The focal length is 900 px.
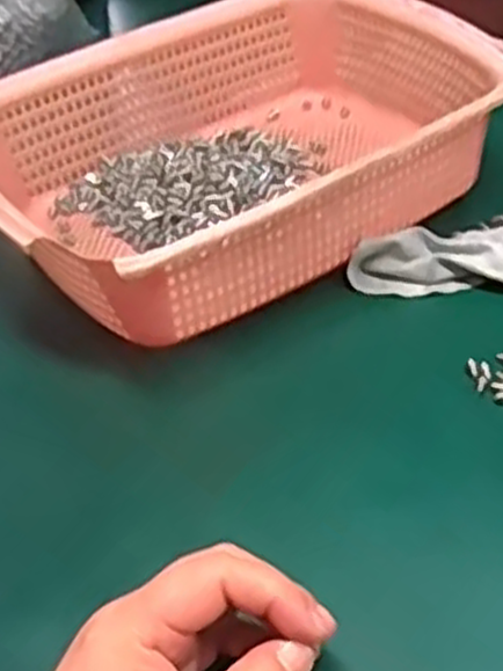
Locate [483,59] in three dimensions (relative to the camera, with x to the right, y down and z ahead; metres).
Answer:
(0.136, -0.156, 0.536)

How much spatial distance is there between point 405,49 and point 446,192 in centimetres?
11.4

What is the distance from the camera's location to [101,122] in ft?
2.017

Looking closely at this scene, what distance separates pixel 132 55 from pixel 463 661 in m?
0.430

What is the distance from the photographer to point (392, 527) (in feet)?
1.298

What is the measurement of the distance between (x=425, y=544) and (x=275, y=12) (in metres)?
0.398

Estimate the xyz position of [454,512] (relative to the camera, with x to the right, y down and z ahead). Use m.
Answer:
(0.092, 0.080, 0.391)

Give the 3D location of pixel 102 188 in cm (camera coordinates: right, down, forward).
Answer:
(-8.8, -8.6, 59.5)

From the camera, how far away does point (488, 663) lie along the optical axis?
33.8cm

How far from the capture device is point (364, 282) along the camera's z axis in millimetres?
513

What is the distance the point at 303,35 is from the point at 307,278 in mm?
220

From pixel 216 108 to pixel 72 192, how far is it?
0.120 metres

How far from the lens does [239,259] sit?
46.3cm

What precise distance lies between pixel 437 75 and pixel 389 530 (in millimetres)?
318

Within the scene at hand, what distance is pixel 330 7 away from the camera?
632mm

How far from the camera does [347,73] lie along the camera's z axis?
2.114ft

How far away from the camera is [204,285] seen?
1.516ft

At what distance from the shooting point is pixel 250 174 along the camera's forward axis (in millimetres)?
588
